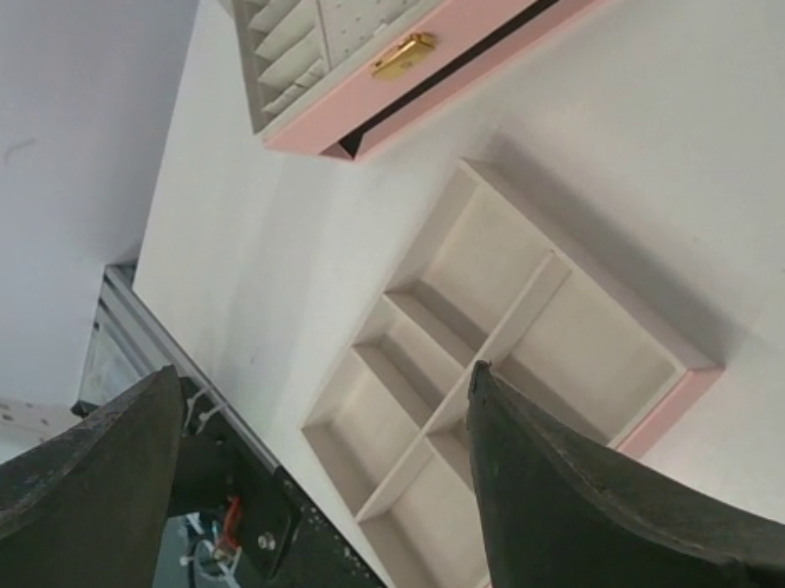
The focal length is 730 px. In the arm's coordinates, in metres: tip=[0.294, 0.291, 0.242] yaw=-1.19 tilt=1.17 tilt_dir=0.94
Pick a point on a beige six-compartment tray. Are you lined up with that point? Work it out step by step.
Beige six-compartment tray: pixel (499, 295)
Where the gripper would land, going straight down: (765, 346)
Offset right in the image: about -0.132 m
Offset up in the image: about 0.022 m
Image right, in the arm's axes = (cos(yaw), sin(yaw)) = (cos(-1.19), sin(-1.19)) = (0.372, -0.928)
Image up, in the arm's axes = (-sin(yaw), cos(yaw)) = (0.928, 0.372)
Move = offset right * image right + offset up * image up = -0.132 * (0.372, -0.928) + 0.022 * (0.928, 0.372) = (-0.029, 0.131) m
New position = tip + move = (0.294, 0.291) + (-0.029, 0.131) = (0.265, 0.422) m
Length of the move = sqrt((-0.029)^2 + 0.131^2) = 0.134 m
Lined up (within 0.02 m)? 0.134 >= 0.02, so no
